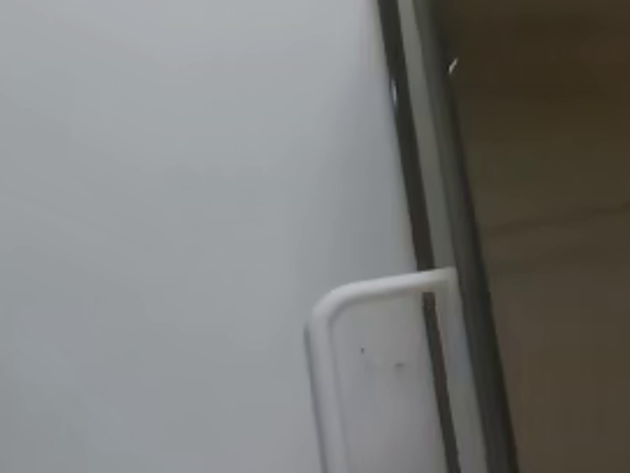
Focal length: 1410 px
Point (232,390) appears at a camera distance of 384 millimetres.
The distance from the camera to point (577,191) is 386 millimetres.
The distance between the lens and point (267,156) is 389 millimetres.
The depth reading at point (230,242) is 387 millimetres.
